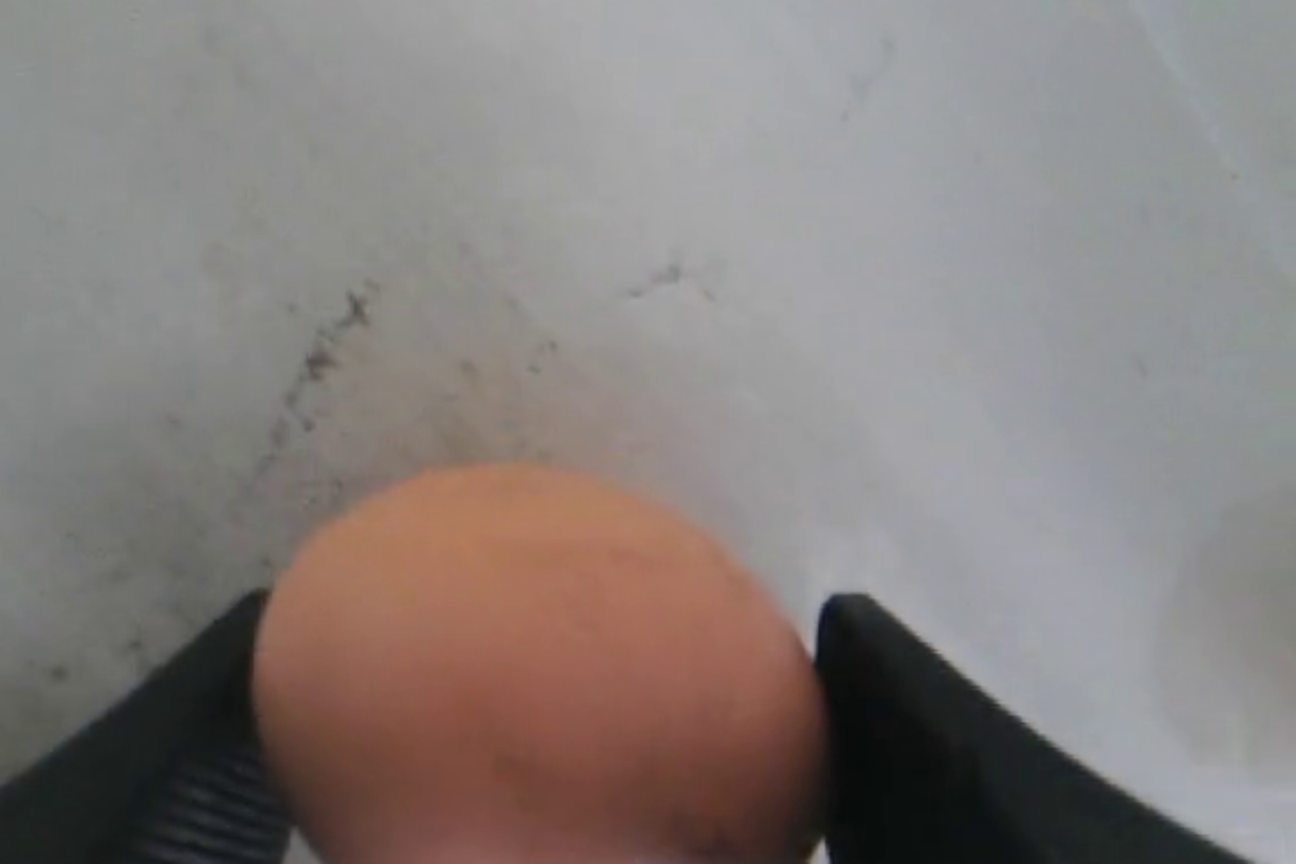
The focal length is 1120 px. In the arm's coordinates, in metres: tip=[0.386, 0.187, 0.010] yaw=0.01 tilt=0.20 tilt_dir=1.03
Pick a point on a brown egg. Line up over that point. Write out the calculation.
Brown egg: at (542, 718)
Going straight down, the gripper lands at: (555, 671)
Error right in the picture ≈ -0.005 m
Error up in the picture ≈ 0.010 m (measured parallel to the ground, though from here the point appears below the landing spot)
Picture right, in the arm's axes = (cos(yaw), sin(yaw)) = (cos(0.01), sin(0.01)) = (1.000, 0.010)
Picture up, in the arm's axes = (-sin(yaw), cos(yaw)) = (-0.010, 1.000)
Move = error right × picture right + error up × picture up = -0.005 × (1.000, 0.010) + 0.010 × (-0.010, 1.000) = (-0.005, 0.010) m
Goal = tip + move = (0.386, 0.187) + (-0.005, 0.010) = (0.381, 0.197) m
Distance to move = √((-0.005)² + 0.010²) = 0.011 m
Lined up before the move (within 0.02 m)? 0.011 < 0.02, so yes
